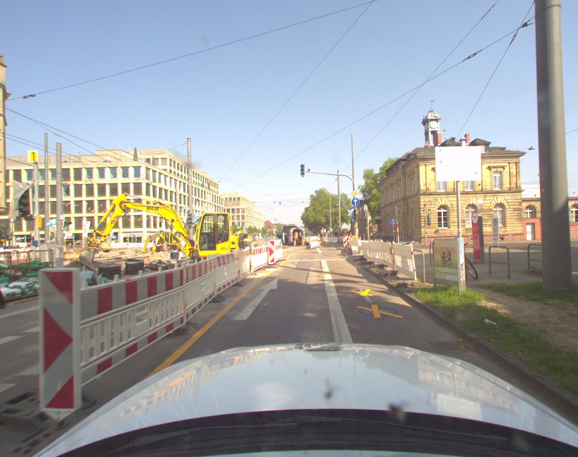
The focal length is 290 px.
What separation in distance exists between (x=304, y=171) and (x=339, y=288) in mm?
14062

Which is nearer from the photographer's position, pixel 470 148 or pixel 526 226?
pixel 470 148

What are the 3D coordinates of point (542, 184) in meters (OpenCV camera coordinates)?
(5.20, -0.88, 5.50)

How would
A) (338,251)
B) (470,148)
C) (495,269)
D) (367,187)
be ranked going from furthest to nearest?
(367,187)
(338,251)
(495,269)
(470,148)

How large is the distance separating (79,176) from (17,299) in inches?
3018

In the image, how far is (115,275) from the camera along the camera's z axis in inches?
443

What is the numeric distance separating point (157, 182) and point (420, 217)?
213ft

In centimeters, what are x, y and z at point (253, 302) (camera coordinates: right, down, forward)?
(-78, 165, 661)

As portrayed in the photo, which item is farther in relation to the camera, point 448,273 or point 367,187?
point 367,187

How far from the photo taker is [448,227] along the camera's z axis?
32.9 meters

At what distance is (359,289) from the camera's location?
7648 millimetres

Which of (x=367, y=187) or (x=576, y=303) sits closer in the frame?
(x=576, y=303)

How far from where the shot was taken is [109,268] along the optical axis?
1090 centimetres

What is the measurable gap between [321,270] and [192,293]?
23.7 feet

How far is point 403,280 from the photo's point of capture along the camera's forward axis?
7544 millimetres

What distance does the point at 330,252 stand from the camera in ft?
76.5

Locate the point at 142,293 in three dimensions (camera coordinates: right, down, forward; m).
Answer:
(-1.78, 0.80, 3.73)

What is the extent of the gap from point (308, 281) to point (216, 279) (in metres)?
3.14

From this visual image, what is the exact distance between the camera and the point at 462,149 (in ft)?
20.1

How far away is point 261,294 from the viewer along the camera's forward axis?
24.3 feet

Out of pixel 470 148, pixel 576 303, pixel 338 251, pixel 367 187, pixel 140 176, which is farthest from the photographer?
pixel 367 187

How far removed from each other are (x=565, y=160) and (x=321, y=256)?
14.6m

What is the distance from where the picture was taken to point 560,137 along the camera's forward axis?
5295 millimetres
